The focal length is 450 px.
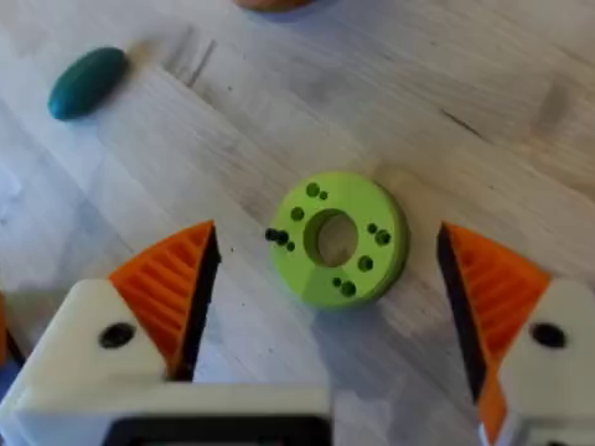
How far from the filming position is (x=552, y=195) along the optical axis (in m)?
0.25

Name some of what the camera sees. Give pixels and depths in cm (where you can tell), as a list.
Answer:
- yellow-green ring (336, 240)
- little black screw (277, 236): 30.1 cm

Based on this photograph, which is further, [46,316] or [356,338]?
[46,316]

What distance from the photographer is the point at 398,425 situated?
0.893ft

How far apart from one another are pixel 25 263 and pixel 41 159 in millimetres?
103

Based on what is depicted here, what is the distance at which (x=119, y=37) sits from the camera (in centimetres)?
43.7

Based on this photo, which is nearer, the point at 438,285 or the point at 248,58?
the point at 438,285

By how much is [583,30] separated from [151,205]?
0.33 m

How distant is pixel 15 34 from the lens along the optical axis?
20.39 inches

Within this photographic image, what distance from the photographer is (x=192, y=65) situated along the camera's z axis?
390mm

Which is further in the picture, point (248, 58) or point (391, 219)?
point (248, 58)

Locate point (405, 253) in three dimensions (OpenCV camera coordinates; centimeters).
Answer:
(6.8, 1.9, 28.3)

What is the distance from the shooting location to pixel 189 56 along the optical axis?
0.39 meters

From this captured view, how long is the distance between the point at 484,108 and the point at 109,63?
32.4 centimetres

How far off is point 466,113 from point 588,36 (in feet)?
0.26

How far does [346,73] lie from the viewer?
0.32 meters

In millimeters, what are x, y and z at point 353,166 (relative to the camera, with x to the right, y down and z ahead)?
(39, -39, 309)

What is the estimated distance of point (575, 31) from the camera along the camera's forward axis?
0.843 feet
